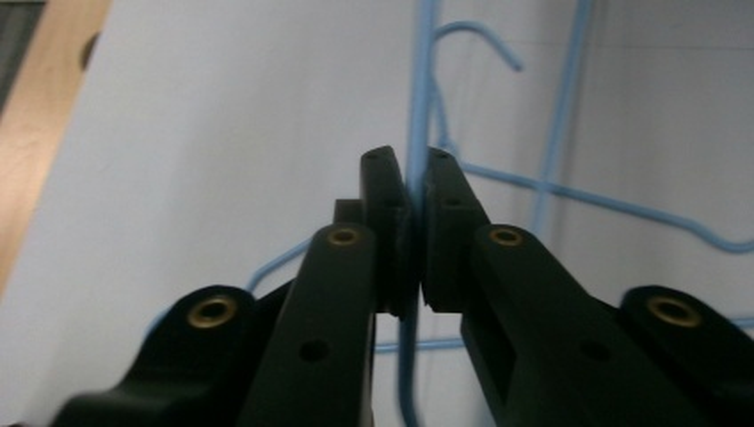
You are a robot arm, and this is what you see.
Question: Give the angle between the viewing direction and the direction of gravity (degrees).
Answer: 17°.

